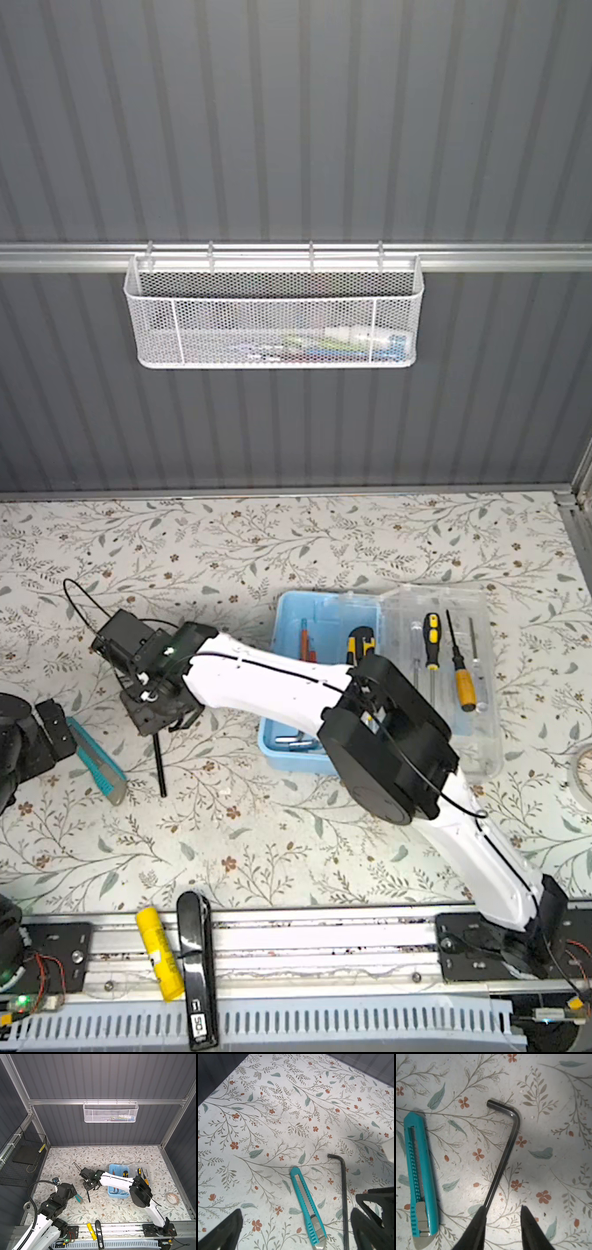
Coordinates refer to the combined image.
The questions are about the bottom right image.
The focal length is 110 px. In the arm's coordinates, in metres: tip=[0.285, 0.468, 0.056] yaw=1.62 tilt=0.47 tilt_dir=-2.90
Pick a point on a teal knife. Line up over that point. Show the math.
Teal knife: at (420, 1172)
Spot straight below the gripper: (506, 1192)
Offset right in the picture ≈ -0.109 m
Offset up in the picture ≈ 0.022 m
Picture right, in the arm's axes = (cos(yaw), sin(yaw)) = (cos(1.62), sin(1.62)) = (-0.049, 0.999)
Picture up, in the arm's axes = (-sin(yaw), cos(yaw)) = (-0.999, -0.049)
Move = offset right * picture right + offset up * picture up = -0.109 * (-0.049, 0.999) + 0.022 * (-0.999, -0.049) = (-0.017, -0.110) m
Goal = tip + move = (0.285, 0.468) + (-0.017, -0.110) = (0.268, 0.358) m
Distance to move = sqrt((-0.017)^2 + (-0.110)^2) = 0.111 m
Lined up before moving (within 0.02 m)? 0.111 >= 0.02, so no
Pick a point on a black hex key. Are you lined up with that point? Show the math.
Black hex key: at (505, 1155)
Spot straight below the gripper: (506, 1192)
Offset right in the picture ≈ -0.001 m
Offset up in the picture ≈ 0.043 m
Picture right, in the arm's axes = (cos(yaw), sin(yaw)) = (cos(1.62), sin(1.62)) = (-0.049, 0.999)
Picture up, in the arm's axes = (-sin(yaw), cos(yaw)) = (-0.999, -0.049)
Move = offset right * picture right + offset up * picture up = -0.001 * (-0.049, 0.999) + 0.043 * (-0.999, -0.049) = (-0.043, -0.003) m
Goal = tip + move = (0.285, 0.468) + (-0.043, -0.003) = (0.242, 0.465) m
Distance to move = sqrt((-0.043)^2 + (-0.003)^2) = 0.043 m
Lined up (within 0.02 m)? 0.043 >= 0.02, so no
